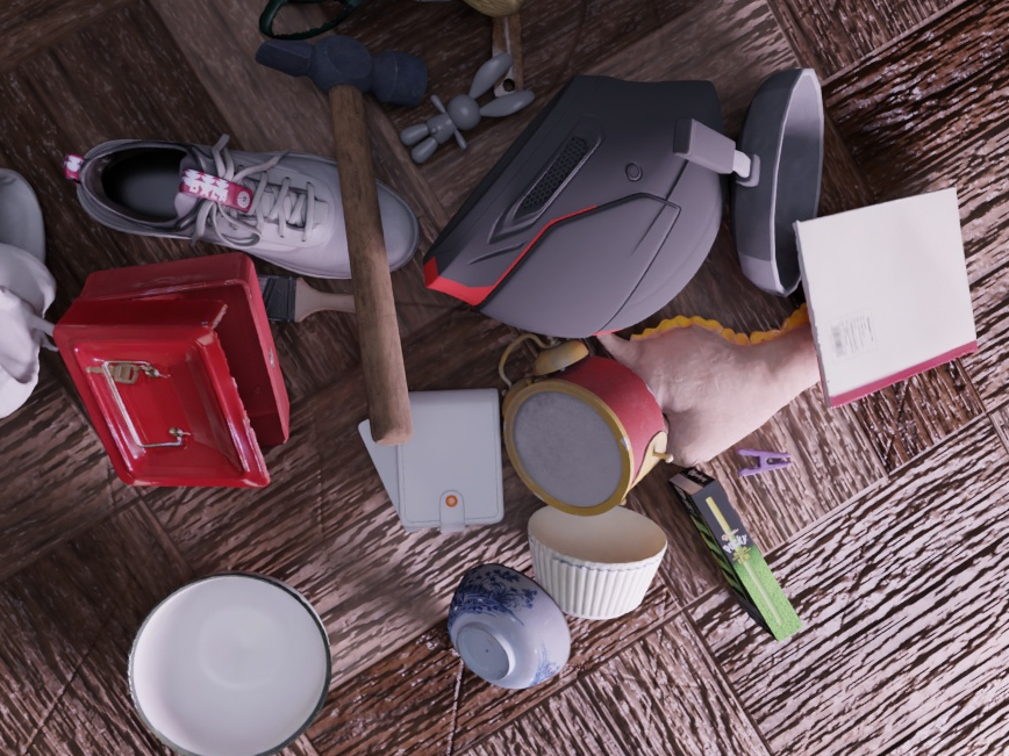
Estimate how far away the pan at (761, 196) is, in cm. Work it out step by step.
Edges: (779, 71), (779, 295)
Physical span parallel to the image plane ≈ 16.3 cm
Span in the image = 295 − 71 = 224 px
Focal length ≈ 1070 px
Distance from the camera = focal length × physical span ÷ span in the image = 1070 × 16.3 ÷ 224 = 77.9 cm
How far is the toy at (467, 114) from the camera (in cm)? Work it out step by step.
Edges: (399, 136), (513, 59)
Physical span parallel to the image plane ≈ 11.1 cm
Span in the image = √((513 − 399)² + (136 − 59)²) = 138 px
Distance from the camera = focal length × physical span ÷ span in the image = 1070 × 11.1 ÷ 138 = 86.1 cm
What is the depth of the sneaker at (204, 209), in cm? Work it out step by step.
Edges: (64, 158), (419, 243)
Physical span parallel to the image plane ≈ 27.5 cm
Span in the image = √((419 − 64)² + (243 − 158)²) = 365 px
Distance from the camera = focal length × physical span ÷ span in the image = 1070 × 27.5 ÷ 365 = 80.6 cm
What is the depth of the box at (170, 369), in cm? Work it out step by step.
Edges: (67, 369), (281, 369)
Physical span parallel to the image plane ≈ 16.1 cm
Span in the image = 281 − 67 = 214 px
Distance from the camera = focal length × physical span ÷ span in the image = 1070 × 16.1 ÷ 214 = 80.5 cm
